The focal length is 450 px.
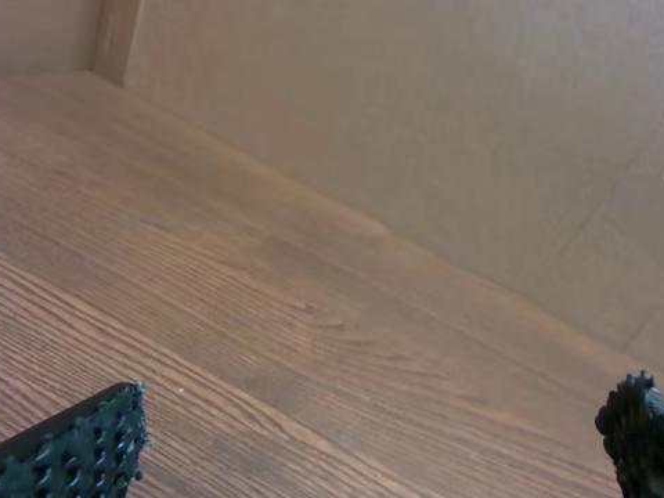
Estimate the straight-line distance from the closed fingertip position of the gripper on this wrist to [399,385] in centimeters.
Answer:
28.9

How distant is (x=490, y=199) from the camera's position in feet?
1.899

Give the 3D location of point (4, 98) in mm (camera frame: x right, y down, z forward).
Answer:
(-362, -167, 521)

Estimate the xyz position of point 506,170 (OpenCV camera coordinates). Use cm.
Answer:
(22.4, -10.0, 56.0)

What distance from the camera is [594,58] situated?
19.28 inches

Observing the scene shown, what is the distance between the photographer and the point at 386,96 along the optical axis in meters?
0.573

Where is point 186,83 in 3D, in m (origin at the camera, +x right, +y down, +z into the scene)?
(-0.205, -0.234, 0.648)

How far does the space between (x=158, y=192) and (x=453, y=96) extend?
0.362m

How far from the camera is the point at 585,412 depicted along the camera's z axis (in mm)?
433

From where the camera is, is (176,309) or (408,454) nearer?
(408,454)

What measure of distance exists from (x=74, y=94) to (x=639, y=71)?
687 mm

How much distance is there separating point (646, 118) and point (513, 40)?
179 millimetres

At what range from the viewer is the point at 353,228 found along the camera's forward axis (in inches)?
23.00

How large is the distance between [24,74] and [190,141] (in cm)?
21.5

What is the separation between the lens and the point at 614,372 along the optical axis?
1.723ft

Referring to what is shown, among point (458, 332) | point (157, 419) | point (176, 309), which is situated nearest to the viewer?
point (157, 419)

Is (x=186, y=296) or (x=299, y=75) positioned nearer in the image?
(x=186, y=296)

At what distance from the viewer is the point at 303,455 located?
0.930 ft

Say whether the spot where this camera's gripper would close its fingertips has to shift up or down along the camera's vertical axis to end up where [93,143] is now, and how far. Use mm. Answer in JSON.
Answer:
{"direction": "up", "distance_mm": 151}

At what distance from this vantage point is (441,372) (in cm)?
40.3

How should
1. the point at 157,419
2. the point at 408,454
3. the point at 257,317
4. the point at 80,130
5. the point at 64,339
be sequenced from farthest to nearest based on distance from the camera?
1. the point at 80,130
2. the point at 257,317
3. the point at 408,454
4. the point at 64,339
5. the point at 157,419

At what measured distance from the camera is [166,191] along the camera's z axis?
486 mm

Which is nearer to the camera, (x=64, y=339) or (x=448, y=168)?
(x=64, y=339)

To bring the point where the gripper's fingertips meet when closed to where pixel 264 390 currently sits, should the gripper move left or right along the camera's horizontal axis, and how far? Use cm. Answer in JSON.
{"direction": "left", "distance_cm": 5.2}

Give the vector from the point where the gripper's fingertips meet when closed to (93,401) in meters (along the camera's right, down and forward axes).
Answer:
(-0.047, -0.007, -0.014)

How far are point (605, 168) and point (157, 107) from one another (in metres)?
0.614

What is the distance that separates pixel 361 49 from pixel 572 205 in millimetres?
332
